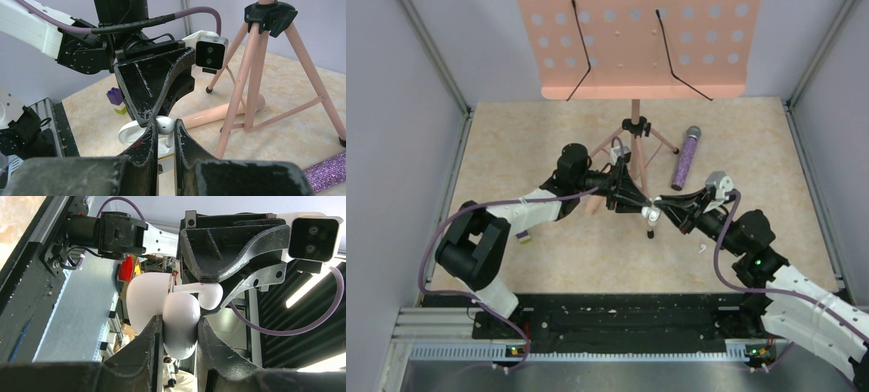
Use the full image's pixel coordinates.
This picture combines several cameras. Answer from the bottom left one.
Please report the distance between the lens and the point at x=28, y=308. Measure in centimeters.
~37.2 cm.
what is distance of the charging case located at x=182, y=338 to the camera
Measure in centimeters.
~13.2 cm.
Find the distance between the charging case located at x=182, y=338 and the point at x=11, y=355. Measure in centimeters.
~33.4 cm.
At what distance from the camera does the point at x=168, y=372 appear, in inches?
~35.6 in.
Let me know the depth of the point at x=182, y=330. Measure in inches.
~5.1 in.
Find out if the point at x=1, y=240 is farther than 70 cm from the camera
No.
